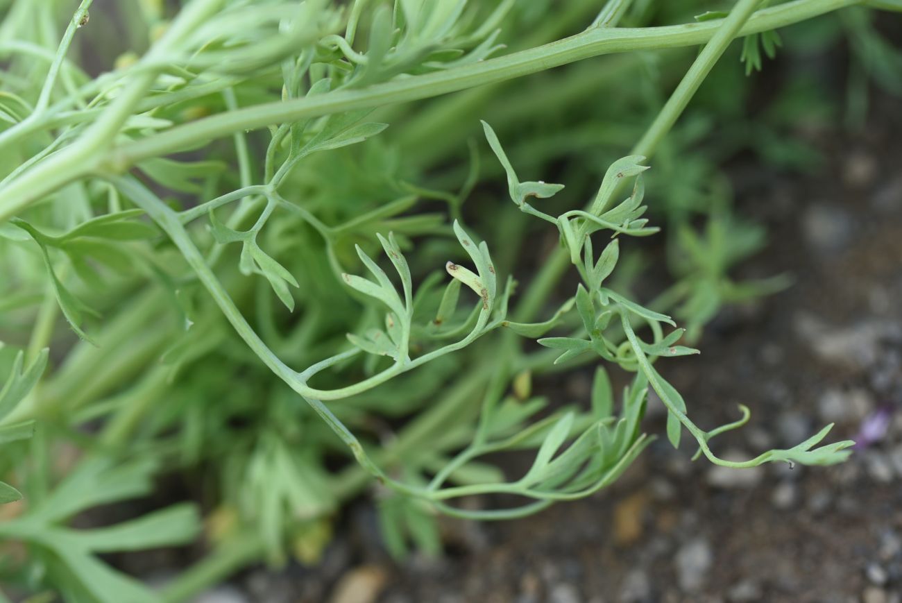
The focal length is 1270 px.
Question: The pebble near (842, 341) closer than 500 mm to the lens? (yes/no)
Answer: Yes

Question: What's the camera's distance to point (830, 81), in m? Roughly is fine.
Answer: 0.29

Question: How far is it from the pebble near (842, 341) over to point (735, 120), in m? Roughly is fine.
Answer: 0.07

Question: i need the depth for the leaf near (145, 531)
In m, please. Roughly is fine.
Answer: 0.22

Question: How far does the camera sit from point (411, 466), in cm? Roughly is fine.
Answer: 24

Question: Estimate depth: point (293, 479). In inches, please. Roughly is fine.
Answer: 9

